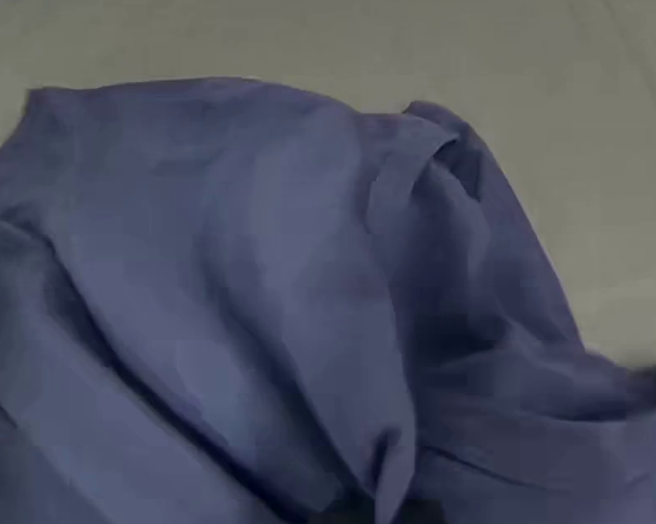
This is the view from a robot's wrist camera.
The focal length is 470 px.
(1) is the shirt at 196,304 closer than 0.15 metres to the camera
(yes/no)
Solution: No.
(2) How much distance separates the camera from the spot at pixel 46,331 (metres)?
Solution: Depth: 0.196 metres.
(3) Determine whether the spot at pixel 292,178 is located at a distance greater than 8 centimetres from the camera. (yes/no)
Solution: Yes.
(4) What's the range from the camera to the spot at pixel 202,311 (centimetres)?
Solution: About 18.4 centimetres from the camera.
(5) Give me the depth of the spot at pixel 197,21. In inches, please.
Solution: Roughly 15.7 inches.
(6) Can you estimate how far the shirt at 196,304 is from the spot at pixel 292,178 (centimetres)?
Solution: Roughly 6.6 centimetres.
